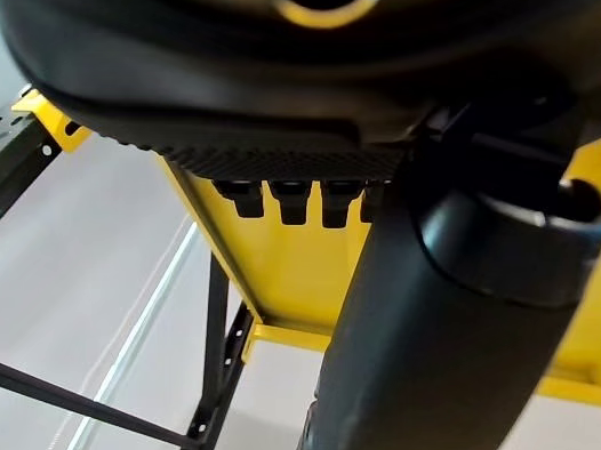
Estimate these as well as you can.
- Distance of point (382,155) from the lens?
(A) 0.29 m (B) 0.03 m (C) 0.13 m (D) 0.06 m
- (D)
- How distant is point (283,157) from point (342,288)?
(A) 0.18 m (B) 0.34 m
- (A)
- From this vantage point, how far off is point (413,406)?
(A) 0.04 m (B) 0.09 m (C) 0.06 m (D) 0.02 m
- (C)
